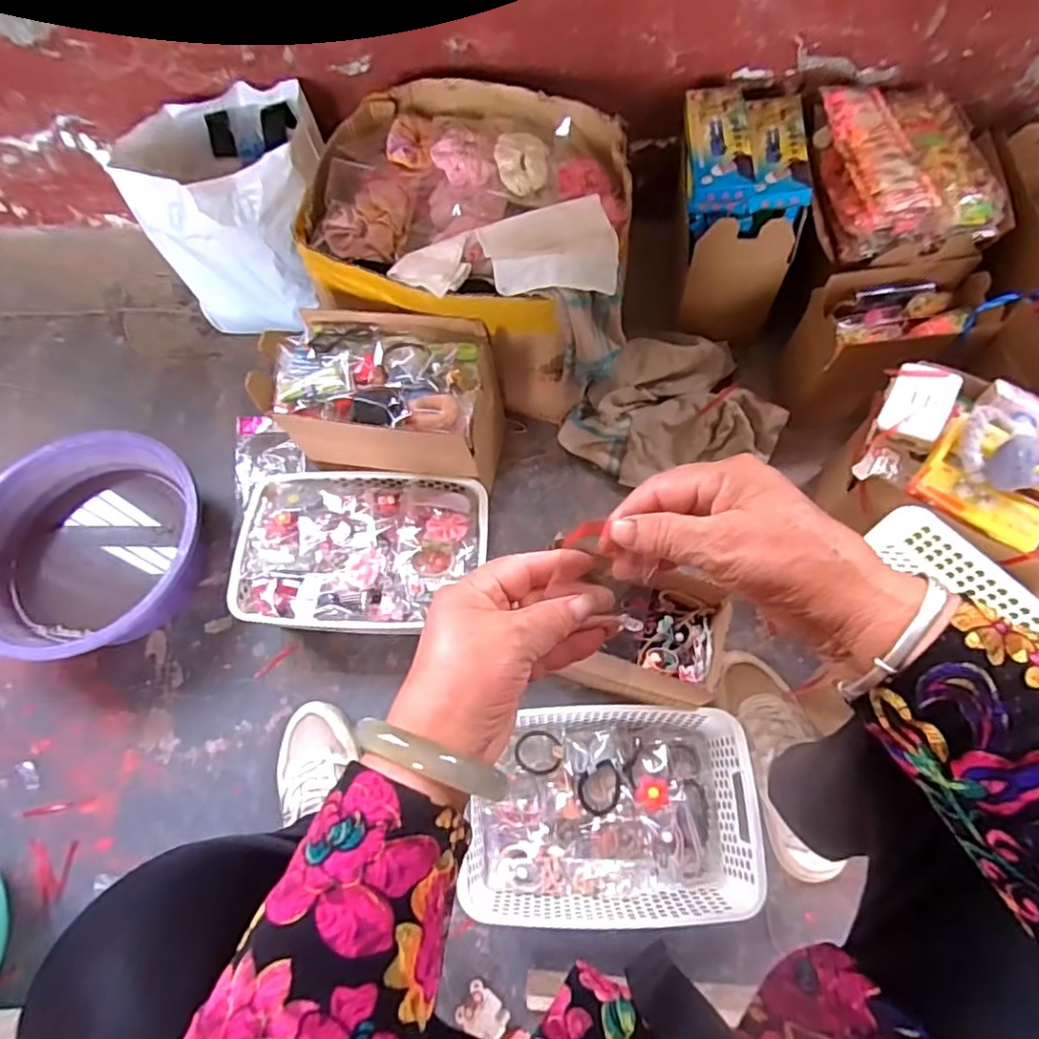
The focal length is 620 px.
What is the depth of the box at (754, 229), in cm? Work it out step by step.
Opposite edges: (737, 85), (733, 343)
Physical size ≈ 35.5 cm
Apparent size = √((737 - 733)² + (343 - 85)²) = 258 px
Depth = focal length · physical size / apparent size = 620 · 35.5 / 258 = 85.3 cm
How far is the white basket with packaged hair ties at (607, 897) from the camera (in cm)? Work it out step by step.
Opposite edges: (469, 817), (761, 817)
Physical size ≈ 31.2 cm
Apparent size = 761 - 469 = 292 px
Depth = focal length · physical size / apparent size = 620 · 31.2 / 292 = 66.2 cm
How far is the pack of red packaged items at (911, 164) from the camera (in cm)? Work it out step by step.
Opposite edges: (817, 186), (1006, 188)
Physical size ≈ 23.7 cm
Apparent size = √((1006 - 817)² + (188 - 186)²) = 189 px
Depth = focal length · physical size / apparent size = 620 · 23.7 / 189 = 77.7 cm
